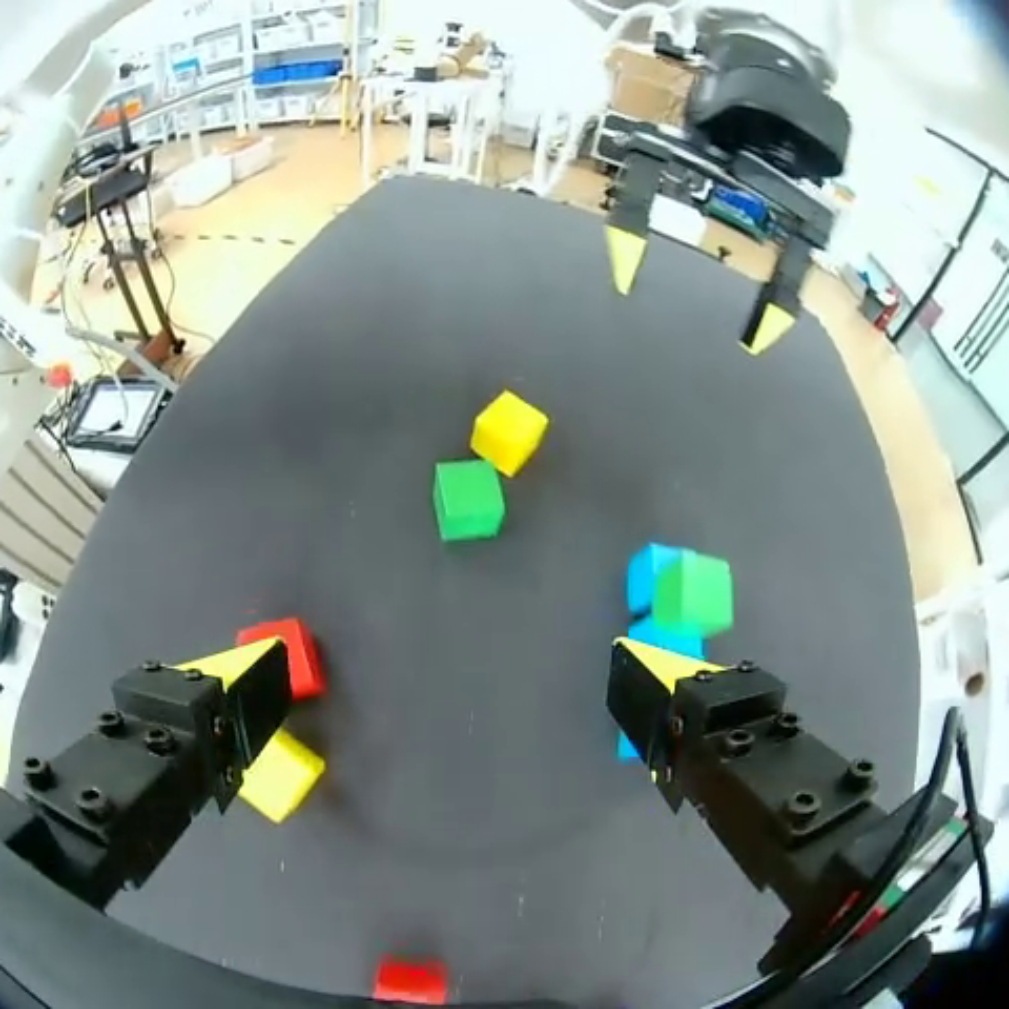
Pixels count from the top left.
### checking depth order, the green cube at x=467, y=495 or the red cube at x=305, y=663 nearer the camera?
red cube

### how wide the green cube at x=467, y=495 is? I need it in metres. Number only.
0.033

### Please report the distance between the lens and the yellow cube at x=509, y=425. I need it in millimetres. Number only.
244

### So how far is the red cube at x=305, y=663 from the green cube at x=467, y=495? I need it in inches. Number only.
4.3

